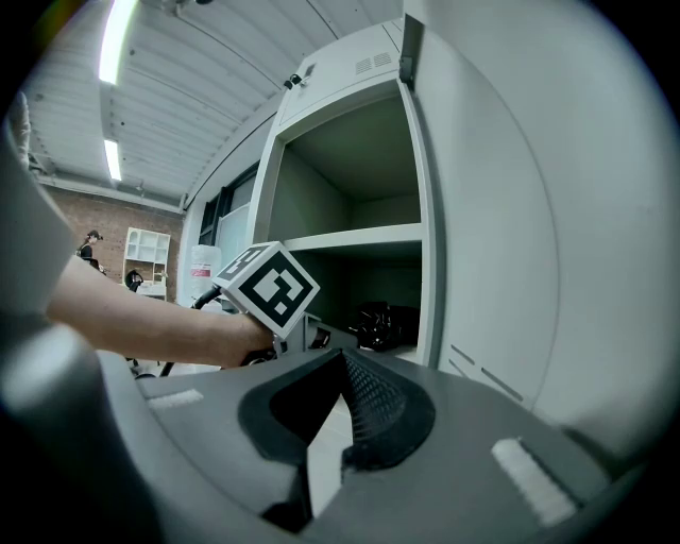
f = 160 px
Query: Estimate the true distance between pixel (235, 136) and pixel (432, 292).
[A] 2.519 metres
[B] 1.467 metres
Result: [A] 2.519 metres
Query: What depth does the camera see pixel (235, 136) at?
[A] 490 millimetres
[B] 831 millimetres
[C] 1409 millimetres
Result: [C] 1409 millimetres
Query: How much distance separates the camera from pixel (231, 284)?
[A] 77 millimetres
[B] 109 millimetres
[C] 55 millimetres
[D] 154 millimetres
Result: [B] 109 millimetres
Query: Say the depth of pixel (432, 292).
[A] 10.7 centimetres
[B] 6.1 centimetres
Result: [A] 10.7 centimetres
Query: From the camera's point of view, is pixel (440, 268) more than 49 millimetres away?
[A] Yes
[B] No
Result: [A] Yes
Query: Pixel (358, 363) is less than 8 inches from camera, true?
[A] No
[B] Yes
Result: [B] Yes
